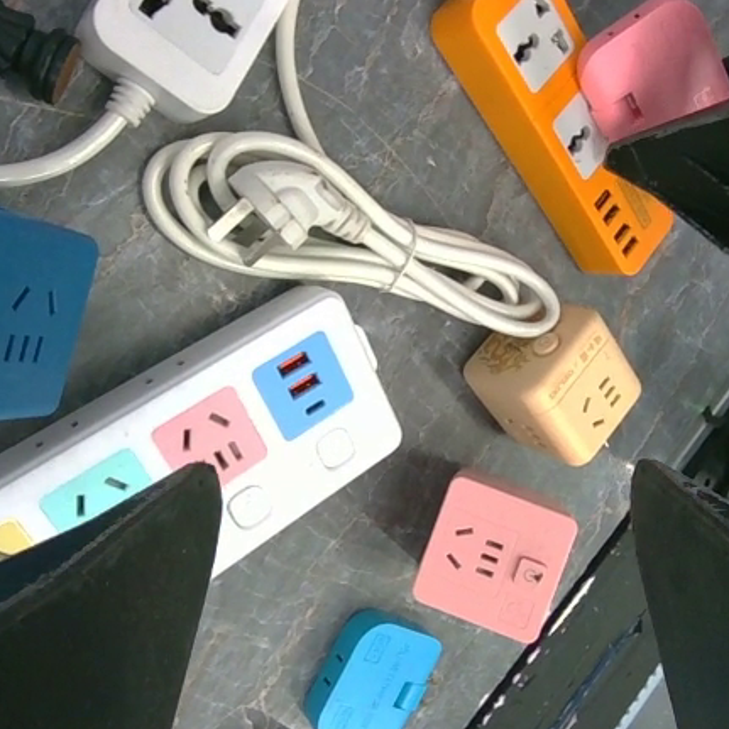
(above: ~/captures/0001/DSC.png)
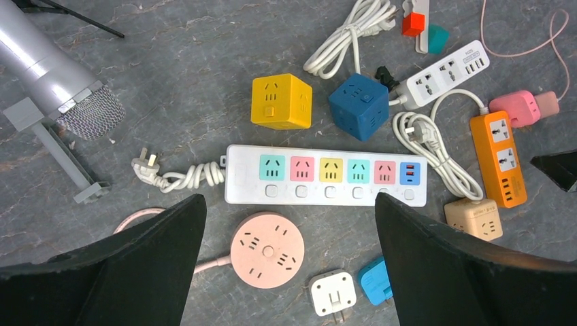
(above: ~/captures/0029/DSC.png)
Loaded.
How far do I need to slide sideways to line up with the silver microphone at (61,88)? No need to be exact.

163 mm to the left

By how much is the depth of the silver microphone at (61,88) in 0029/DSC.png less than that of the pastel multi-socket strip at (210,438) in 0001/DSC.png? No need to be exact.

64 mm

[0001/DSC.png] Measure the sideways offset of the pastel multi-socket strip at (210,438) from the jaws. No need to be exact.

79 mm to the left

